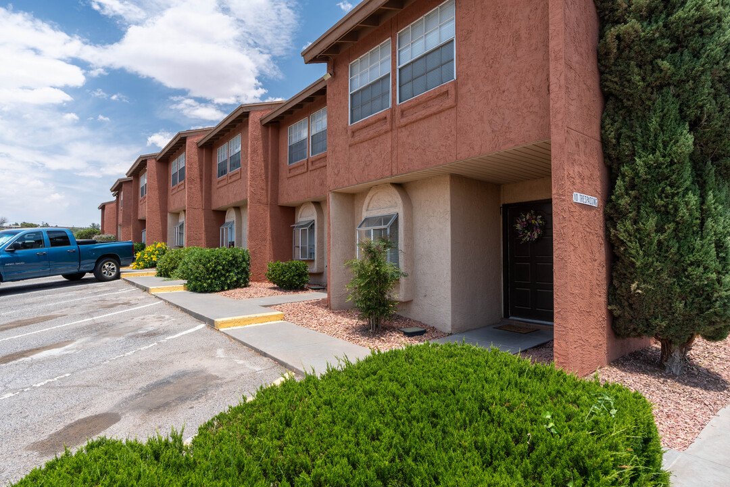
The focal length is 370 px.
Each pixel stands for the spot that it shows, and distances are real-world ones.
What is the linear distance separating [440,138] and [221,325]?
18.5 ft

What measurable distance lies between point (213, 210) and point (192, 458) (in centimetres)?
1847

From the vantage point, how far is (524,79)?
5.25m

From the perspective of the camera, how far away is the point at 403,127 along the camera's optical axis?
23.8 feet

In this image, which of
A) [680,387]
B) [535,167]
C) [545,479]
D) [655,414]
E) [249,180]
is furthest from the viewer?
[249,180]

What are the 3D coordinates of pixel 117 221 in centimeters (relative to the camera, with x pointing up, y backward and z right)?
(222, -3731, -2499)

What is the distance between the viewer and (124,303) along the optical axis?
35.3 feet

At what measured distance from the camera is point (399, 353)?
11.5ft

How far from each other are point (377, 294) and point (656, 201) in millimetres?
4466

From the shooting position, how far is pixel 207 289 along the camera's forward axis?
1248 centimetres

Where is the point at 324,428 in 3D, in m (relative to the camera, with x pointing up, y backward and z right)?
(-1.12, -2.25, -0.25)

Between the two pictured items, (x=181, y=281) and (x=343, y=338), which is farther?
(x=181, y=281)

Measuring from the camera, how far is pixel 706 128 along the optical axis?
4.82m

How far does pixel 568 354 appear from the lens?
457cm

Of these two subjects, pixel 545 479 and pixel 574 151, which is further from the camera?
pixel 574 151

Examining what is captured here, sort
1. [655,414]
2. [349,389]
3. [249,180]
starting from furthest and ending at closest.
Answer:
[249,180]
[655,414]
[349,389]

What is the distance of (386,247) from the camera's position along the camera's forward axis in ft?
23.8

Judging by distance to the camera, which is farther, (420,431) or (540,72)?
(540,72)

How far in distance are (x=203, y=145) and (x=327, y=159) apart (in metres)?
11.9

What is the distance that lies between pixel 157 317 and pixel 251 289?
3.93 m

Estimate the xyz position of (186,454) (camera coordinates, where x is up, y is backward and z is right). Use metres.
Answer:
(-1.21, -2.12, -1.02)

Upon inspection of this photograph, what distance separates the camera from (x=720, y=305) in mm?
4629

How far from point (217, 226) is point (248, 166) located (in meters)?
6.31
